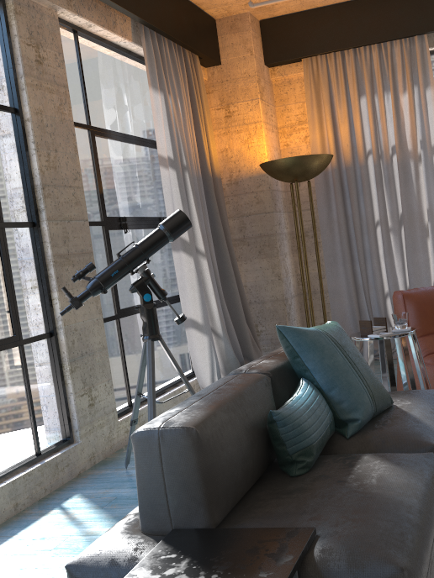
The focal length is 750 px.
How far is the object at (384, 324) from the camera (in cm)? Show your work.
Edges: (359, 330), (407, 319)
Actual size: about 26.3 cm
Size in the image = sqrt((407 - 359)^2 + (330 - 319)^2) = 49 px
Distance = focal length * actual size / size in the image = 750 * 26.3 / 49 = 402.6 cm
